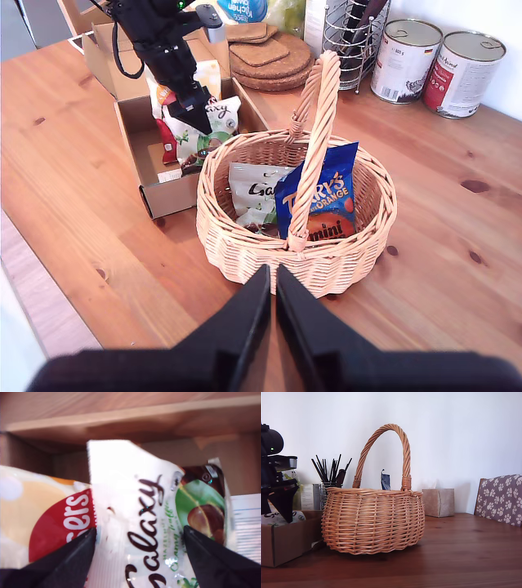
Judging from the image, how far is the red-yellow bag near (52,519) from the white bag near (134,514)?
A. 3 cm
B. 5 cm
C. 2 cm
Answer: B. 5 cm
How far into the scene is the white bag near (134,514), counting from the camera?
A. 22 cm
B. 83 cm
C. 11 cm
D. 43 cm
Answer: C. 11 cm
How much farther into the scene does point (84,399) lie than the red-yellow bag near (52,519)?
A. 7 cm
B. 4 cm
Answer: A. 7 cm
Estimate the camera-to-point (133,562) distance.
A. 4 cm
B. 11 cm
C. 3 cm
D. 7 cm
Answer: B. 11 cm
